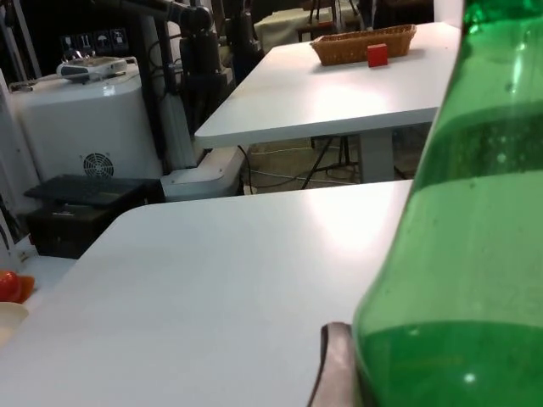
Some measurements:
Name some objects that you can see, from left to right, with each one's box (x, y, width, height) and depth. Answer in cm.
- black box: [26, 180, 139, 79], 120.6 cm
- white robot base: [161, 147, 83, 55], 147.6 cm
- brown wicker basket: [311, 25, 106, 41], 139.3 cm
- red cube: [367, 43, 21, 24], 129.1 cm

